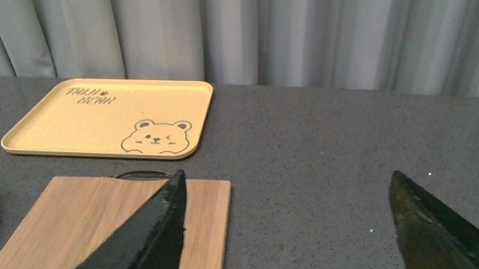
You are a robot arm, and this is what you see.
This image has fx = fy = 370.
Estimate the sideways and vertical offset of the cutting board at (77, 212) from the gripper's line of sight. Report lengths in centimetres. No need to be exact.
21 left, 26 down
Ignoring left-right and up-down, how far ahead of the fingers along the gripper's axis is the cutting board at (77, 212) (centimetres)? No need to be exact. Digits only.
23
